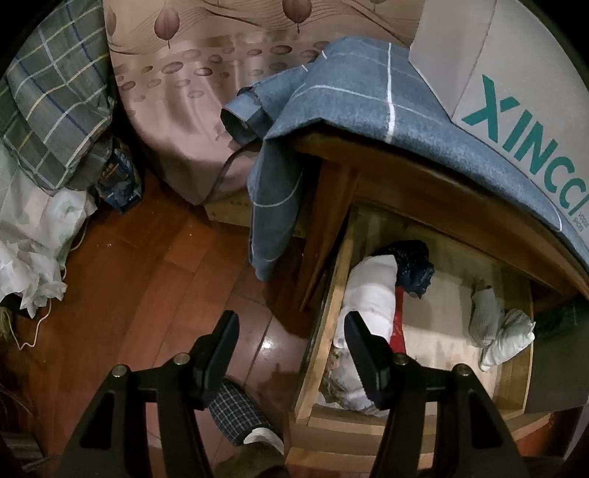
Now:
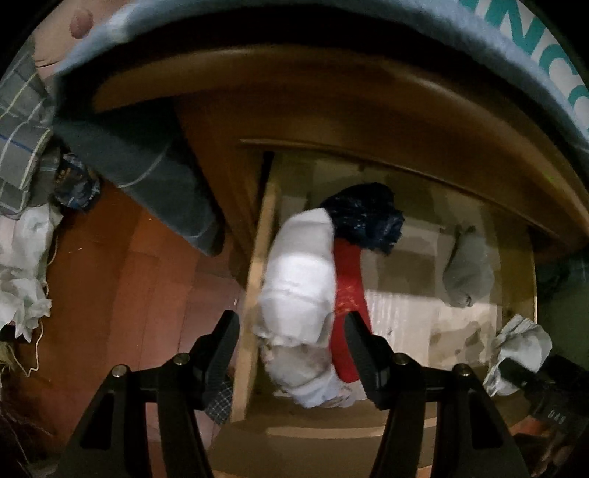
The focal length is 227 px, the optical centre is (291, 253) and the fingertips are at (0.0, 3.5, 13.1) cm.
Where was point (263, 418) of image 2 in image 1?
[321, 416]
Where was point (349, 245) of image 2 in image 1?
[397, 286]
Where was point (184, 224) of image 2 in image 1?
[272, 249]
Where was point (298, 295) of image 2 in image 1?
[380, 313]
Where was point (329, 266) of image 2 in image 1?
[394, 297]
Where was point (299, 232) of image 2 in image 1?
[375, 270]
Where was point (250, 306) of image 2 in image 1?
[331, 321]
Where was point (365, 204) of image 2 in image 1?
[408, 256]
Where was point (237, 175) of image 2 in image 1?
[338, 219]
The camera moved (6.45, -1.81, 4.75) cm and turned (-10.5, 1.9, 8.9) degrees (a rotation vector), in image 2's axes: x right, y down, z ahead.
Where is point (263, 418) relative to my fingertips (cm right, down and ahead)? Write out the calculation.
In image 1: (321, 416)
Lens distortion: too large to triangulate
Estimated depth ≈ 14.1 cm
Right of the camera ≈ -2.2 cm
Down from the camera ≈ 12.8 cm
Offset = (right, down, depth) - fingertips = (-2.2, 12.8, 14.1) - (0.0, 3.5, 13.1) = (-2.2, 9.3, 1.0) cm
Would closing now pinch that exact spot? no
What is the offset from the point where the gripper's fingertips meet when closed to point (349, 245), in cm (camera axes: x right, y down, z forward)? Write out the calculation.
In image 1: (397, 286)
Lens distortion: too large to triangulate
Estimated depth ≈ 20.2 cm
Right of the camera = (x - centre x) * depth / focal length = (349 - 291) * 20.2 / 227 = 5.2 cm
Down from the camera = (y - centre y) * depth / focal length = (245 - 253) * 20.2 / 227 = -0.7 cm
Offset = (right, down, depth) - fingertips = (5.2, -0.7, 20.2) - (0.0, 3.5, 13.1) = (5.2, -4.2, 7.1) cm
Would closing now pinch that exact spot? no
